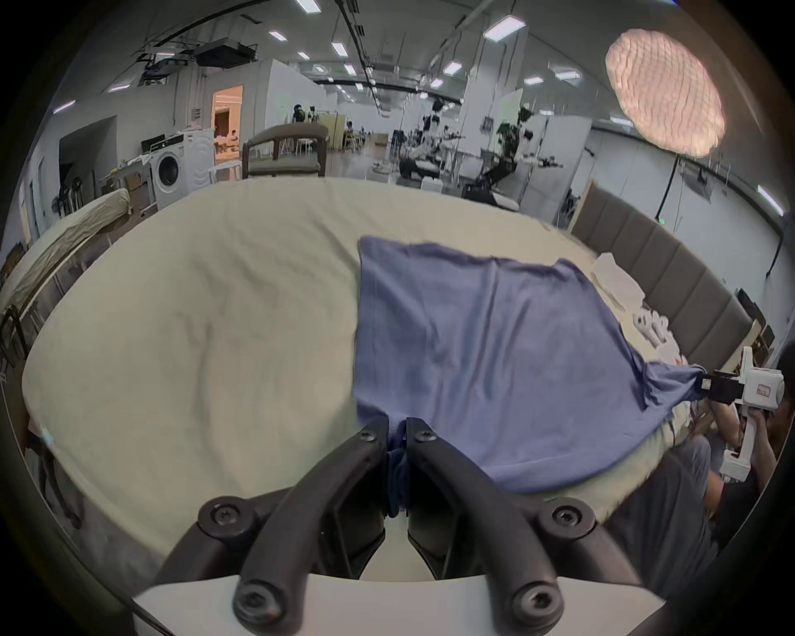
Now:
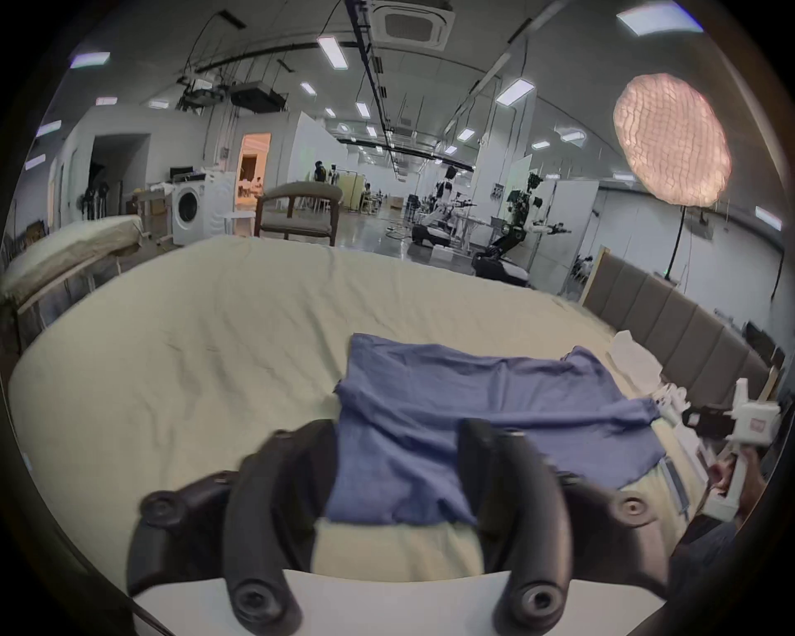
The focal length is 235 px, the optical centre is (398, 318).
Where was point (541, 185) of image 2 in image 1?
[532, 119]
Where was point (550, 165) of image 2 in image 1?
[544, 100]
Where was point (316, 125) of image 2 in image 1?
[290, 70]
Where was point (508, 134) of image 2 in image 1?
[498, 69]
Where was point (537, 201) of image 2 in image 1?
[527, 134]
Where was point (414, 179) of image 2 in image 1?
[398, 114]
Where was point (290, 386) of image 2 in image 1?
[314, 275]
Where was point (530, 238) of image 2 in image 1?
[521, 170]
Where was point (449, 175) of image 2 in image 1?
[435, 108]
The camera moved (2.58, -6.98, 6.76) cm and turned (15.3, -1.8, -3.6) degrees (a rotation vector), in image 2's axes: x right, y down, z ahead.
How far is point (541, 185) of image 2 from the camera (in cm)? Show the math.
In image 1: (532, 119)
Lens distortion: too large to triangulate
Depth ~ 302.7 cm
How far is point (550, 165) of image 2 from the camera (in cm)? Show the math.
In image 1: (544, 100)
Lens distortion: too large to triangulate
Depth ~ 630.7 cm
